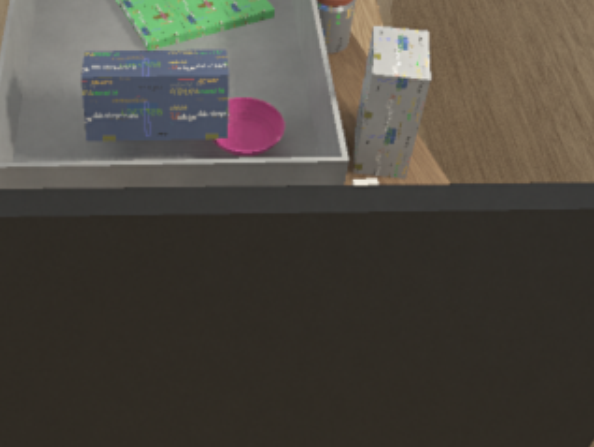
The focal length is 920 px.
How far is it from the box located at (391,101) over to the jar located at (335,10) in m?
0.24 metres.
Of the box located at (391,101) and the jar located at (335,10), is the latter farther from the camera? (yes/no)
Yes.
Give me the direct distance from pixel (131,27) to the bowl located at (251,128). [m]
0.27 metres.
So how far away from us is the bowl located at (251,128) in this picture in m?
1.19 metres.
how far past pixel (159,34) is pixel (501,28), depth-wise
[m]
0.49 metres.
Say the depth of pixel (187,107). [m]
1.09 metres.
